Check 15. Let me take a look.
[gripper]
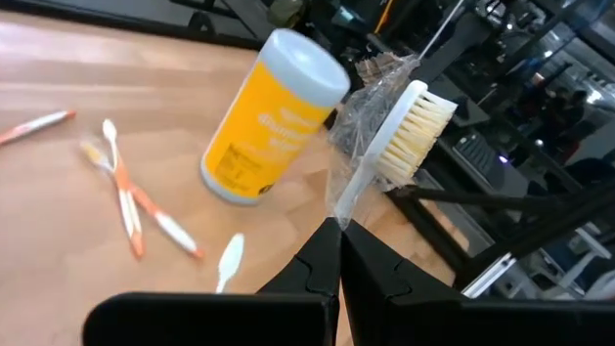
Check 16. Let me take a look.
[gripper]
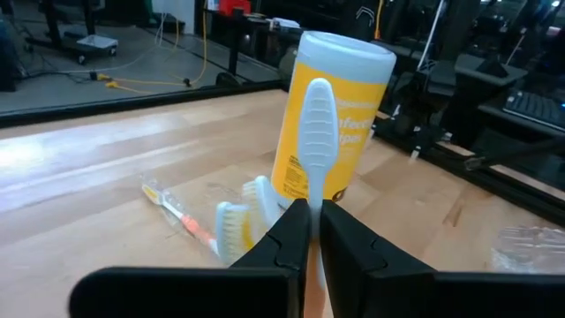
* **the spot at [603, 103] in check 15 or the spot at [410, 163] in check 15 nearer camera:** the spot at [410, 163] in check 15
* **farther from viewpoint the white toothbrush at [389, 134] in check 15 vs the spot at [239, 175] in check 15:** the spot at [239, 175] in check 15
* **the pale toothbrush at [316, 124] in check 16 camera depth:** 0.10 m
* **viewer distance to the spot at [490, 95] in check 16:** 0.87 m
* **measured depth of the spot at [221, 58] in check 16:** 4.25 m
